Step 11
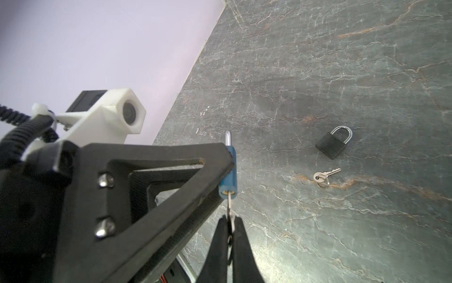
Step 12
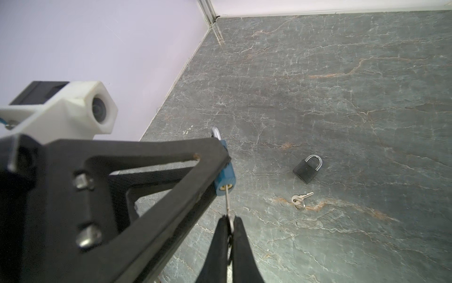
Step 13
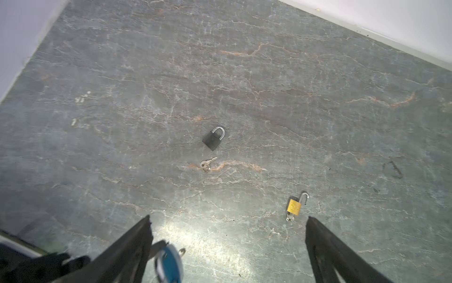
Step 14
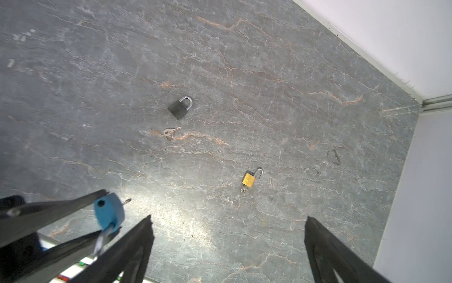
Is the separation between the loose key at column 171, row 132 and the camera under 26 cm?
No.
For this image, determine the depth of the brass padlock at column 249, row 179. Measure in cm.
~36.2 cm.
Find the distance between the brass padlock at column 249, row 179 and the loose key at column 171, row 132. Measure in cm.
~19.8 cm.
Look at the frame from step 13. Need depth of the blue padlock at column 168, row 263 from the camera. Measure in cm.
~10.7 cm.
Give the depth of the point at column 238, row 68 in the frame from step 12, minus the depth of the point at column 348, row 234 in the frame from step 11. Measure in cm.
25.4 cm.
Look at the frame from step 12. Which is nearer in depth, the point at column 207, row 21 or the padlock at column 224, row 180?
The padlock at column 224, row 180.
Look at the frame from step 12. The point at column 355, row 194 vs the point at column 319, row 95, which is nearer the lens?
The point at column 355, row 194.
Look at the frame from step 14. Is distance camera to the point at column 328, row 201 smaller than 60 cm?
Yes.
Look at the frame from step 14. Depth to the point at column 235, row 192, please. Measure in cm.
~36.5 cm.
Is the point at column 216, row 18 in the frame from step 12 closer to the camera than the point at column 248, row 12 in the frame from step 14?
No.
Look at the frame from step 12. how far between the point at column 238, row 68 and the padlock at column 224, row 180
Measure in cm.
~43.2 cm.
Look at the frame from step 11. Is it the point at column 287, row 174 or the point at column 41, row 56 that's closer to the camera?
The point at column 287, row 174.
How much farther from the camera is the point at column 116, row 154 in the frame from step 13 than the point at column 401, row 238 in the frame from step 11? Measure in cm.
15.4 cm.
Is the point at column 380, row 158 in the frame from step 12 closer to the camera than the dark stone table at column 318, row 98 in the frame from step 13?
Yes.
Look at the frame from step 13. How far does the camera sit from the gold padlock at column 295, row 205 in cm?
~32.8 cm.
